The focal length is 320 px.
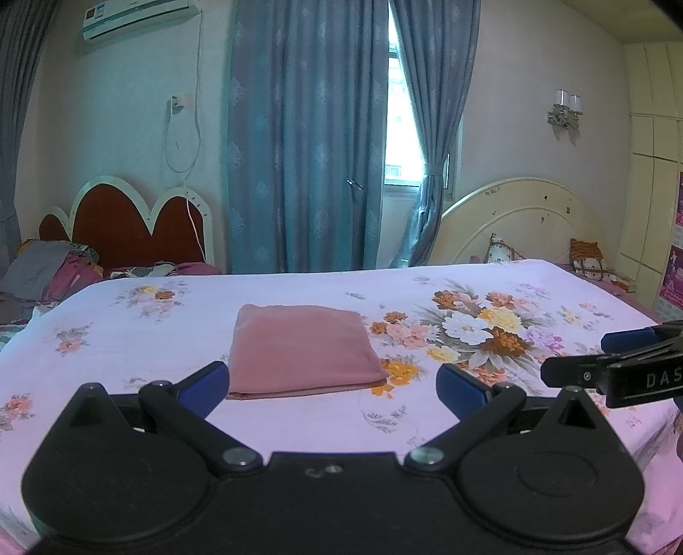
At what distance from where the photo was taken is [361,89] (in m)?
1.432

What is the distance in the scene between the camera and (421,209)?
172.1cm

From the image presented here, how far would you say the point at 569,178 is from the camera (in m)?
1.750

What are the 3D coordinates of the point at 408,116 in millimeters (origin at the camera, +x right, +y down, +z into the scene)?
(412, -980, 1554)

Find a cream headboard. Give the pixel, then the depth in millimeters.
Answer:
(525, 222), 1812 millimeters

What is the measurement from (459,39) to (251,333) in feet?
6.585

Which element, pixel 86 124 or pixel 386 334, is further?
pixel 86 124

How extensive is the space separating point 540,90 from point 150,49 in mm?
2560

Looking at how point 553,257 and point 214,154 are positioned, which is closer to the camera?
point 214,154

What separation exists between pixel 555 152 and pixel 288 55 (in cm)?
187.0

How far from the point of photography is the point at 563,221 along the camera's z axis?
1.827m

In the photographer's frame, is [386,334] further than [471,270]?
No

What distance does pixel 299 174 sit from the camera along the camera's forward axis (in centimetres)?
159.7

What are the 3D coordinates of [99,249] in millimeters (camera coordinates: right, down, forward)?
(-1491, -264, 1584)

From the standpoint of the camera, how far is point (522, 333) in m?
0.635

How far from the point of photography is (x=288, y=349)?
51.7cm

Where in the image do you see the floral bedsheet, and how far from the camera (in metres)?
[420,414], 0.417 metres

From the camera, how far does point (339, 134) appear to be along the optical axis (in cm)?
152.5

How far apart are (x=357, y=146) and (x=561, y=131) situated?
1569mm

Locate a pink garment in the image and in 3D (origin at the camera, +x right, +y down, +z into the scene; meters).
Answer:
[301,350], at (-0.056, 0.100, 0.519)
